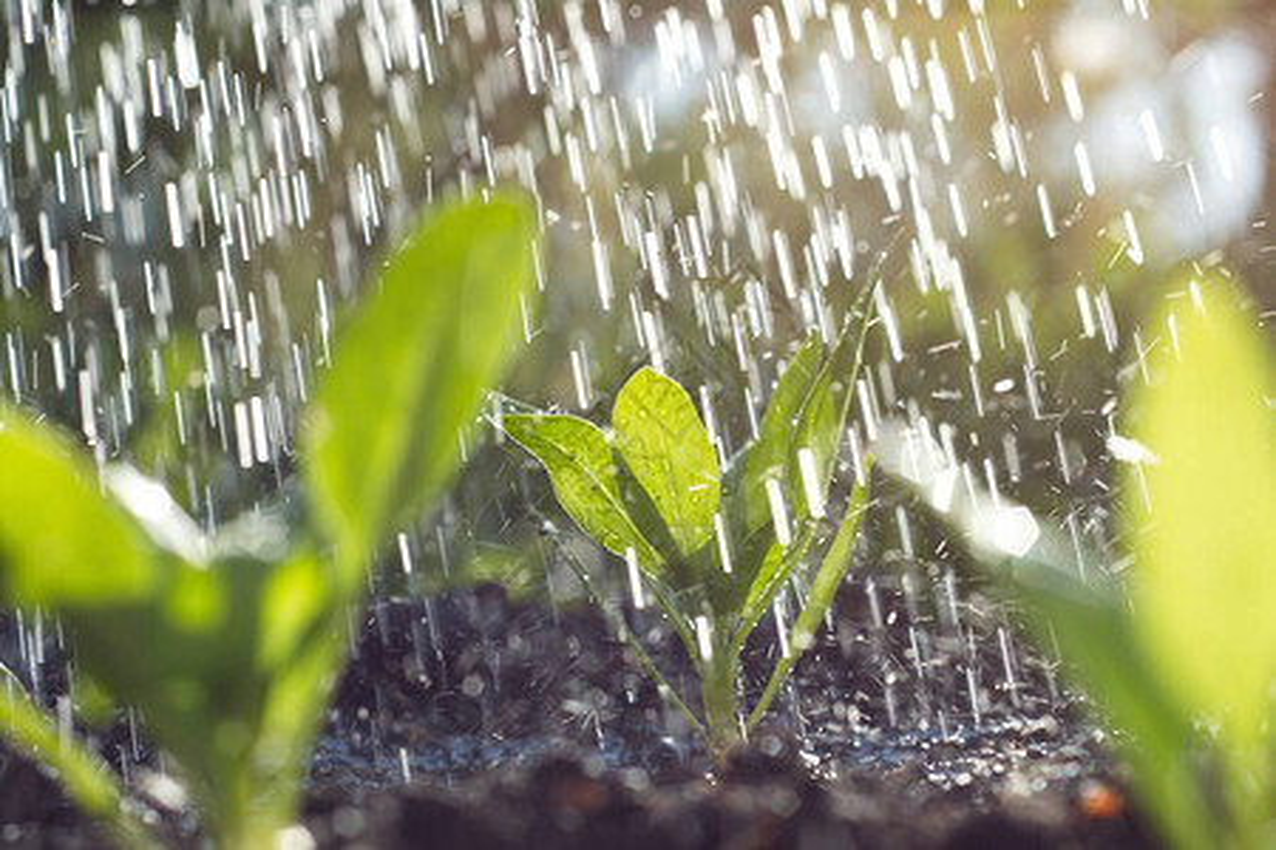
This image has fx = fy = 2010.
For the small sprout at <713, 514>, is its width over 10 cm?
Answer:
No.
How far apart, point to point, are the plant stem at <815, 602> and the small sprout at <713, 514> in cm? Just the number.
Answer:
2.6
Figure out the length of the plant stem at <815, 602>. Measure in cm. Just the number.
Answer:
5.3
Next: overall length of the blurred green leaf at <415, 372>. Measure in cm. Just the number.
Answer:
5.6
